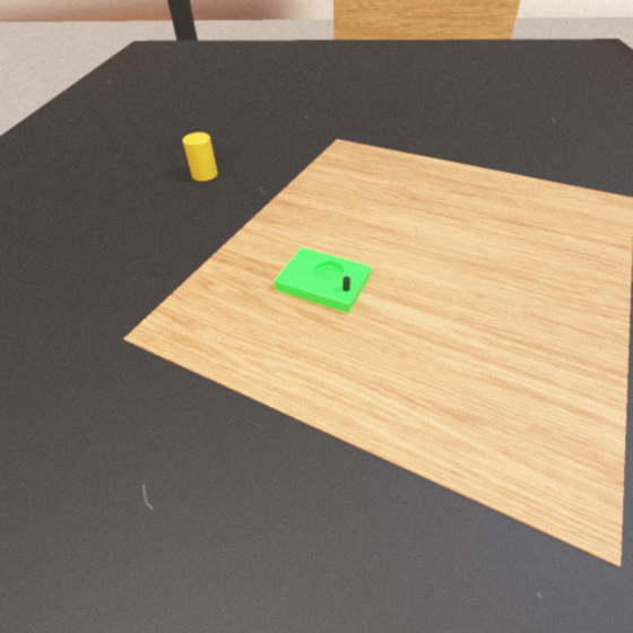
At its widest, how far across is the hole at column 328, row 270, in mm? 24 millimeters
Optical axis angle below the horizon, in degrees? 47 degrees
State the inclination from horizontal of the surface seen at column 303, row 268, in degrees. 0 degrees
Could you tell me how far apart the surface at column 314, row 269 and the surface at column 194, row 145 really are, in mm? 209 millimeters
